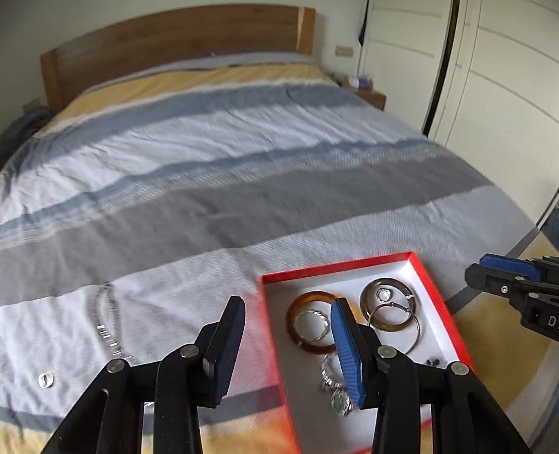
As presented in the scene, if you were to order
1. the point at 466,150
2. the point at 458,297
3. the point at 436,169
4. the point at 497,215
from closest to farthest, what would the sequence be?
the point at 458,297, the point at 497,215, the point at 436,169, the point at 466,150

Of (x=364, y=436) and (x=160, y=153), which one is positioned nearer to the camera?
(x=364, y=436)

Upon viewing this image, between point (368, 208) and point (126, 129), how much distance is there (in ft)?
2.512

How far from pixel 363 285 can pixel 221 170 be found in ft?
1.102

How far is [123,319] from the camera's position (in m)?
0.245

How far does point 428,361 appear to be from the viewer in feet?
0.738

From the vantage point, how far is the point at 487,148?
962 mm

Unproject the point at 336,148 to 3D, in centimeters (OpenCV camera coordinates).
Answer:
(13.5, -18.7, 56.9)

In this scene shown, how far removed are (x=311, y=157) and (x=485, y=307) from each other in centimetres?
44.4

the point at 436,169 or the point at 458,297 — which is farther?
the point at 436,169

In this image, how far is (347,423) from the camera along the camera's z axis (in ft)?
0.603

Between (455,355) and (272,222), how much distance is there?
0.311 meters

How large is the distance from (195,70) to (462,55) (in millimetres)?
1468

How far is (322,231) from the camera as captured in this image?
36.4cm

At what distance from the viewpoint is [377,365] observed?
69mm

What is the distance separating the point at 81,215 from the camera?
0.378 m

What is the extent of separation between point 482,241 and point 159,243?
1.840 ft

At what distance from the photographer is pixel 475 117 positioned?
97.8cm

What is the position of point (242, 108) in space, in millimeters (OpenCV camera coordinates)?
(-127, -400, 777)

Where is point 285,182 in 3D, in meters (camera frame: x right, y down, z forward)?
(0.010, -0.081, 0.455)

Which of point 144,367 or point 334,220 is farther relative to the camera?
point 334,220

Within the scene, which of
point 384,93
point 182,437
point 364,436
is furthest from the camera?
point 384,93

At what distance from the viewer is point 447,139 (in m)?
1.225
